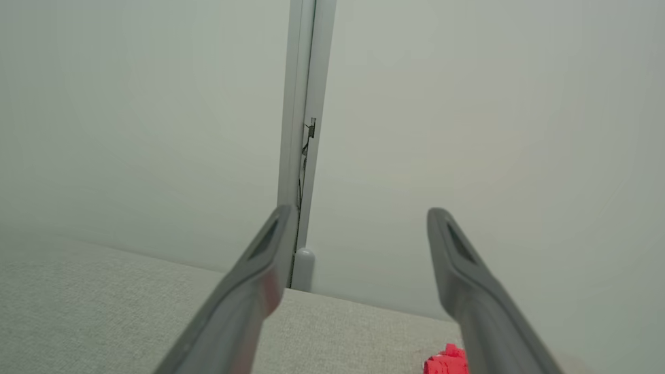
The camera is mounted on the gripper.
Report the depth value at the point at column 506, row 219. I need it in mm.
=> About 546 mm.
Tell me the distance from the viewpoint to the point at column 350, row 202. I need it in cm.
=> About 59.9 cm.
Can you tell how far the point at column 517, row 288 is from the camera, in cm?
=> About 58.6 cm.
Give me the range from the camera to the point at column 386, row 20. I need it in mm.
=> About 480 mm.
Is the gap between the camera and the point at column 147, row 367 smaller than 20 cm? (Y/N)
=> N.
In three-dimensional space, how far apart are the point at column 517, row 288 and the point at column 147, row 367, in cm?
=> About 59.0 cm.
